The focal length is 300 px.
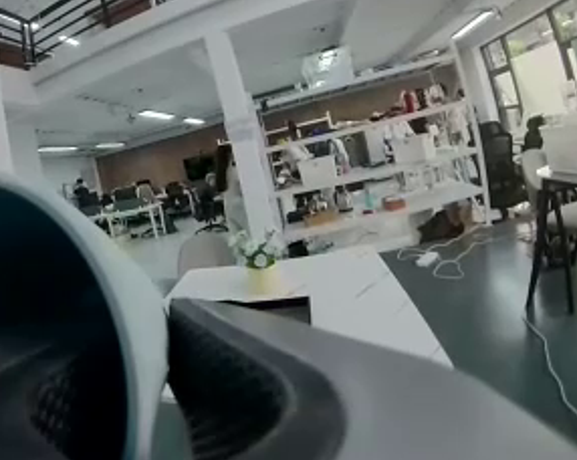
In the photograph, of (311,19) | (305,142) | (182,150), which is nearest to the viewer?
(305,142)

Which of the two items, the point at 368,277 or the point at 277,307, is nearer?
the point at 277,307

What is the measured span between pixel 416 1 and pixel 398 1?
33.7 centimetres

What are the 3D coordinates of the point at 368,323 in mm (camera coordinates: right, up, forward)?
(183, -210, 735)

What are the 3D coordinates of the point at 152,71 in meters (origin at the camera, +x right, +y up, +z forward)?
(-1.683, 2.068, 3.300)

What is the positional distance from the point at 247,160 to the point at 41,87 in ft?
8.85

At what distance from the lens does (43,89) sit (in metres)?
2.46

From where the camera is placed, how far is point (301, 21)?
3.24 meters

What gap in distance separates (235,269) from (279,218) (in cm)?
183.0

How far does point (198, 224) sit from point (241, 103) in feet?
14.33

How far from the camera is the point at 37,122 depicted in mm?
3675

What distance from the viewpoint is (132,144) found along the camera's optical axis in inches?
253.91

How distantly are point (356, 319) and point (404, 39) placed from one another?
18.213 ft

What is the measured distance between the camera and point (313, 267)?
3.597ft

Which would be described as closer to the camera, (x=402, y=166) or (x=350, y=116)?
(x=402, y=166)

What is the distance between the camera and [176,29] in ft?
7.67

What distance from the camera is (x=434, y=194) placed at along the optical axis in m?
3.13

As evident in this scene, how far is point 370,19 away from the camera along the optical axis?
11.778 feet

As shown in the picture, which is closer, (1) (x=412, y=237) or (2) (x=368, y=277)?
(2) (x=368, y=277)

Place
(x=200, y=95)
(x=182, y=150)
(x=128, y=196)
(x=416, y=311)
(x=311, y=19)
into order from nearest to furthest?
(x=416, y=311) < (x=311, y=19) < (x=200, y=95) < (x=128, y=196) < (x=182, y=150)

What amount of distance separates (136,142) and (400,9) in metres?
6.13

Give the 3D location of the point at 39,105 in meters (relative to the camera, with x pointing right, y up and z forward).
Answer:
(-2.886, 1.390, 2.516)

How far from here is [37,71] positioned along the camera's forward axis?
2.32 meters
